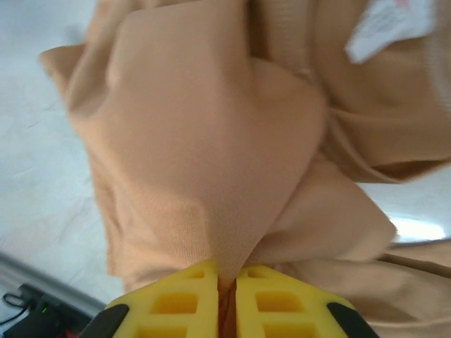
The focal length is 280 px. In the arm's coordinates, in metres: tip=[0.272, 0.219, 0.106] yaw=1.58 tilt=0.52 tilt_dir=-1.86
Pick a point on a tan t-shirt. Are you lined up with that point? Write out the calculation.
Tan t-shirt: pixel (197, 148)
Where the gripper would land: (297, 186)
Offset right in the image ≈ -0.016 m
Offset up in the image ≈ 0.039 m
Image right, in the arm's axes = (cos(yaw), sin(yaw)) = (cos(1.58), sin(1.58)) = (-0.009, 1.000)
Image up, in the arm's axes = (-sin(yaw), cos(yaw)) = (-1.000, -0.009)
Move = offset right × image right + offset up × image up = -0.016 × (-0.009, 1.000) + 0.039 × (-1.000, -0.009) = (-0.039, -0.016) m
Target = tip + move = (0.272, 0.219) + (-0.039, -0.016) = (0.233, 0.203) m
Length of the move = √((-0.039)² + (-0.016)²) = 0.042 m
Lined up (within 0.02 m)? 0.042 ≥ 0.02, so no
